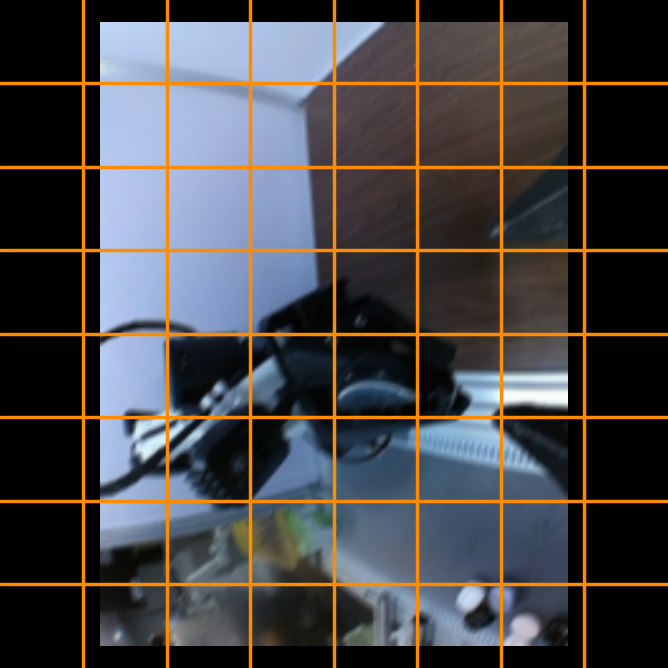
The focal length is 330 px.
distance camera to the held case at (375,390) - 12.8 cm
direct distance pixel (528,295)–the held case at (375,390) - 31.7 cm
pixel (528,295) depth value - 34.8 cm
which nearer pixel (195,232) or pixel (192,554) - pixel (195,232)
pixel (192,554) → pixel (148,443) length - 90.2 cm
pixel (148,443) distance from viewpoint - 35.0 cm
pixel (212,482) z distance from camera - 13.0 cm
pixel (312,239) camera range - 79.4 cm
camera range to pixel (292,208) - 76.9 cm
